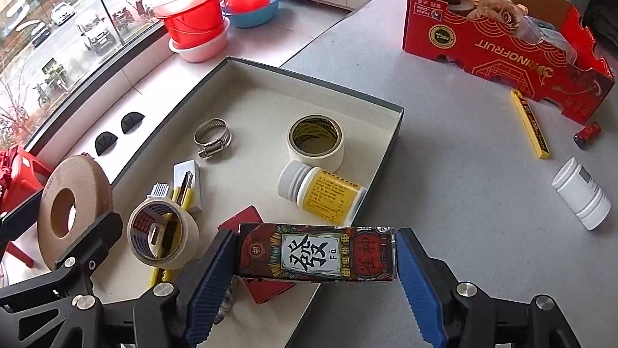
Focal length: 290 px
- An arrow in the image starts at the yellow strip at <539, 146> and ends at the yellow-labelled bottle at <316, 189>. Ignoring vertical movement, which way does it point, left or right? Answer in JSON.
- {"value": "left"}
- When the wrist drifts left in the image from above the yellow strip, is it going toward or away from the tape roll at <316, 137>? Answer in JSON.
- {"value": "toward"}
